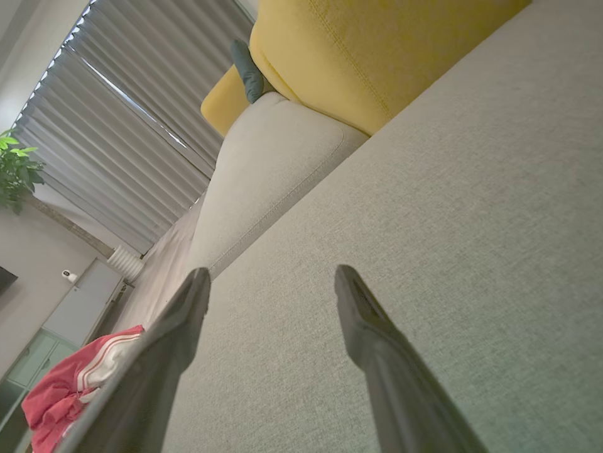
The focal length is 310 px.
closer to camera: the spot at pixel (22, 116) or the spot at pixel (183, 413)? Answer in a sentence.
I'd say the spot at pixel (183, 413).
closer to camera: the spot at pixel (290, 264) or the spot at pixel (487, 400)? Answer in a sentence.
I'd say the spot at pixel (487, 400).
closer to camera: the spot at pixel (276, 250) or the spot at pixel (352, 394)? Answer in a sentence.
I'd say the spot at pixel (352, 394).
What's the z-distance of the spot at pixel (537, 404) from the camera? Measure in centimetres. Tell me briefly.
13.0 cm from the camera.
